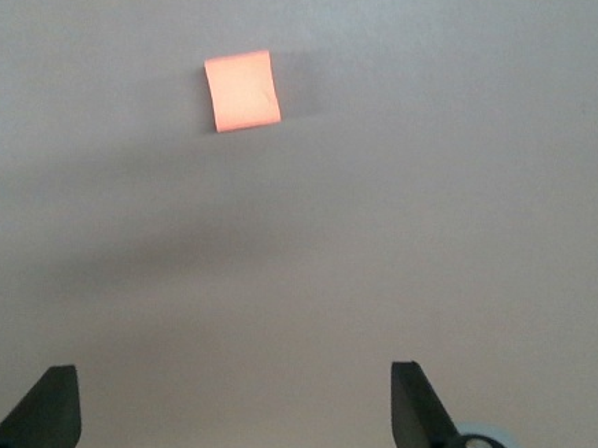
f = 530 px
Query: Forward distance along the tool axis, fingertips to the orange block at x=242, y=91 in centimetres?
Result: 32.8
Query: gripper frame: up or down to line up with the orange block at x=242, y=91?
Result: up
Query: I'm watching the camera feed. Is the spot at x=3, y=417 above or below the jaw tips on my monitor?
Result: below
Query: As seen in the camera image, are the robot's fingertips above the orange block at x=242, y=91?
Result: no
